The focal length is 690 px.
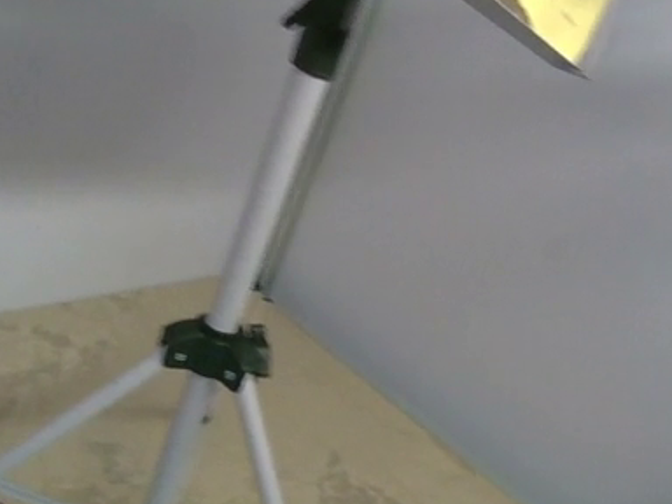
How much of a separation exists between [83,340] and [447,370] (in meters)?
0.46

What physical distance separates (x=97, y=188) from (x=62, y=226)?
2.25 inches

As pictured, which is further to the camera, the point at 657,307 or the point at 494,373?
the point at 494,373

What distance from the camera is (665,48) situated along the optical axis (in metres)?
0.73

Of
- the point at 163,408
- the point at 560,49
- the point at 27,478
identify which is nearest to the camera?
the point at 560,49

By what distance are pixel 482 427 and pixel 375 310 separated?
0.22 meters

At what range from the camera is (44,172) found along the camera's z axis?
27.79 inches

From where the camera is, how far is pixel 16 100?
2.113ft

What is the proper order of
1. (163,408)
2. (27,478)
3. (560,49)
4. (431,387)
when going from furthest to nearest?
(431,387), (163,408), (27,478), (560,49)

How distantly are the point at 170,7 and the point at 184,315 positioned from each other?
37.2cm

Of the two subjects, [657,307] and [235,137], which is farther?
[235,137]

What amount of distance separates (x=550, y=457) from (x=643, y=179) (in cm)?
35.3

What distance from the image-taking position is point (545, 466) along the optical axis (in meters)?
0.84

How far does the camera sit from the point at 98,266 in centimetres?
82.9

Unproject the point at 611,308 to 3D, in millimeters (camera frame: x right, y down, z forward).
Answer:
(317, 66, 780)

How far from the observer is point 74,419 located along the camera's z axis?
40.0 centimetres

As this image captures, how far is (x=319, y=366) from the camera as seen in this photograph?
0.90 meters

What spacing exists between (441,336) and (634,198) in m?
0.30

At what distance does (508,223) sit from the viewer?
2.770 feet

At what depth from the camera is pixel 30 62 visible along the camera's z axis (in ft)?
2.08

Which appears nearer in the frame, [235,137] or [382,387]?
[235,137]

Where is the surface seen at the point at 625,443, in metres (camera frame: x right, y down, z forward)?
(0.339, 0.224, 0.781)

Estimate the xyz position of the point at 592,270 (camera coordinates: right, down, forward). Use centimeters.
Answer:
(29.7, 2.2, 78.9)
